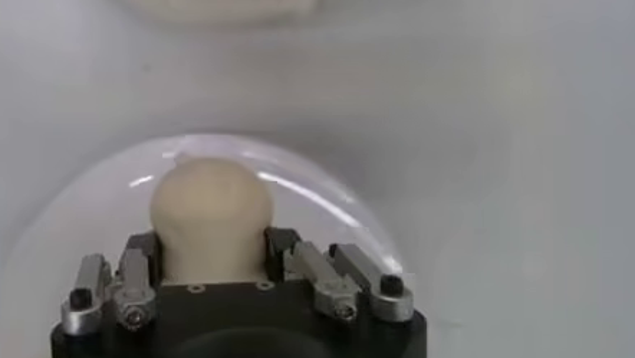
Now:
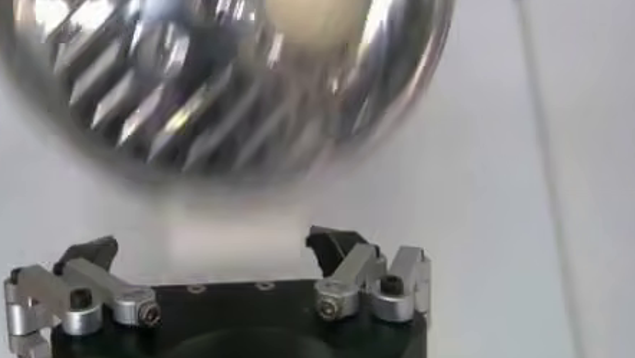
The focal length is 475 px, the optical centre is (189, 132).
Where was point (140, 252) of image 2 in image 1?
[151, 95]
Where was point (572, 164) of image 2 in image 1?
out of view
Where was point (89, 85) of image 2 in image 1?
out of view
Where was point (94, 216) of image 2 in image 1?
[96, 52]
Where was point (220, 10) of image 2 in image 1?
out of view
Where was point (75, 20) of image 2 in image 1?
out of view
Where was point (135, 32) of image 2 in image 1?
out of view
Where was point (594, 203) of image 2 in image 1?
out of view
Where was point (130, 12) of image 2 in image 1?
out of view
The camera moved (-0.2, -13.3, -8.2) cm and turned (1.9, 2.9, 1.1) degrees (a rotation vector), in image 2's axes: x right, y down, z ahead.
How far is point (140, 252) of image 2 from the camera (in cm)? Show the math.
Match in image 1: (151, 95)
Lens distortion: small
With the camera's turn undone = (151, 95) rotated by (-1.9, -2.9, -1.1) degrees = (126, 112)
Disparity in y = 112 - 252 = -140 px
Pixels from centre = 112 - 132 = -20 px
Depth = (focal length × move down - pixels from centre × move ahead) / disparity = (475 × (-13.3) - (-20) × (-8.2)) / (-140) = (-6317.5 - 164) / (-140) = -6481.5 / (-140) = 46.3 cm
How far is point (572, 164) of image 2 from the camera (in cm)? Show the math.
Match in image 1: out of view, so can't triangulate
Depth ≈ 50.3 cm
